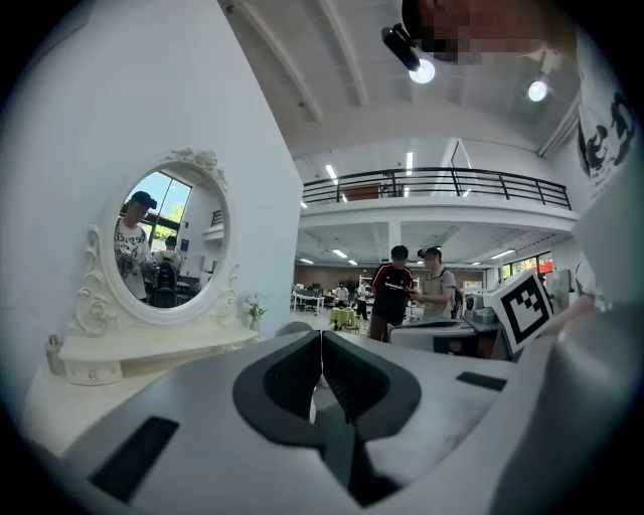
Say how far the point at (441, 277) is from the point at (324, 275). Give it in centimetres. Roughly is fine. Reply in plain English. Straight-line distance, the point at (441, 277) to the point at (324, 275): 496 centimetres.
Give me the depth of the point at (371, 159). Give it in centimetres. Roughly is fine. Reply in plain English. From where the picture was taken, the point at (371, 159) is about 432 centimetres away.
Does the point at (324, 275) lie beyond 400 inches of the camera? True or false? false
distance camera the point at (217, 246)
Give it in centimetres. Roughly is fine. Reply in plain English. The depth of the point at (217, 246) is 65 centimetres.
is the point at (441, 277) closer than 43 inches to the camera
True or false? false
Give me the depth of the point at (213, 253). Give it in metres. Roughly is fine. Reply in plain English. In this image, the depth of the point at (213, 253) is roughly 0.63 metres.
